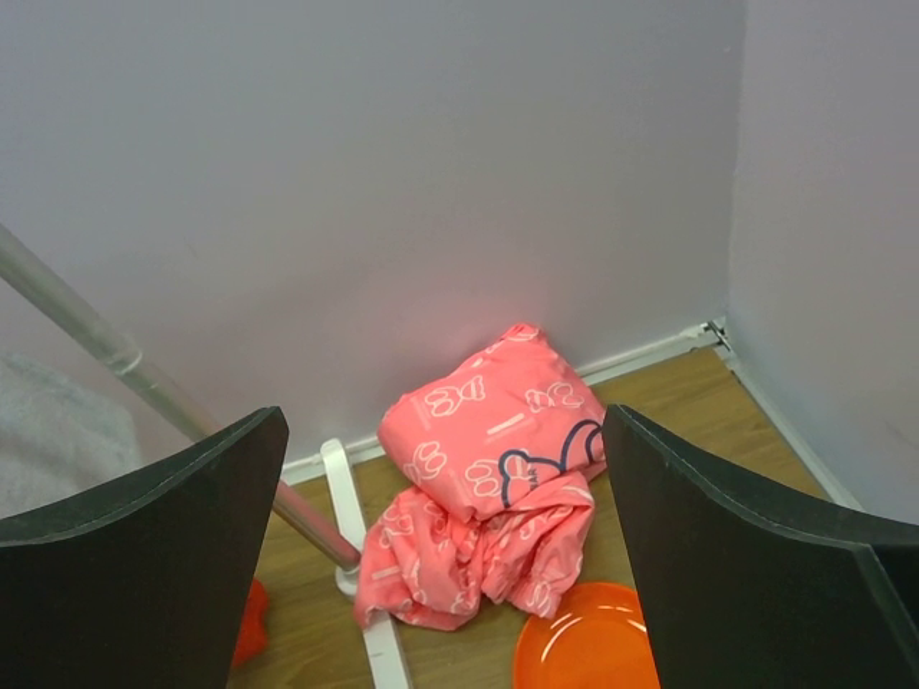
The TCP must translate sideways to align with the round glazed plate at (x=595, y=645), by 12.3 cm to the right.
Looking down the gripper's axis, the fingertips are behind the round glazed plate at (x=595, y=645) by 3.5 cm.
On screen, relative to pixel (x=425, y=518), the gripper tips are higher.
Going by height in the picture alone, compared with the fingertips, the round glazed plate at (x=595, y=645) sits lower.
